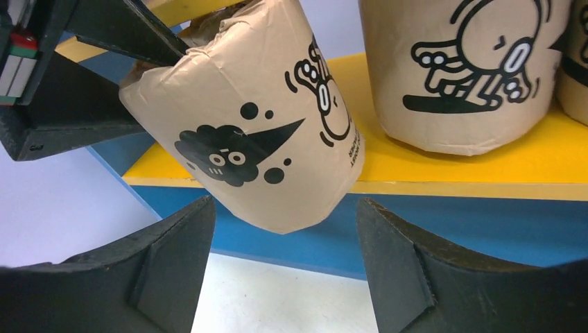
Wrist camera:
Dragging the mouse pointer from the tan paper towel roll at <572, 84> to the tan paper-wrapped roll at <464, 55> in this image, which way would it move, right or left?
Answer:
left
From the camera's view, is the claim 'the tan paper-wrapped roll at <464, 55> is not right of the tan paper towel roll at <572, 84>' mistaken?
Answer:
no
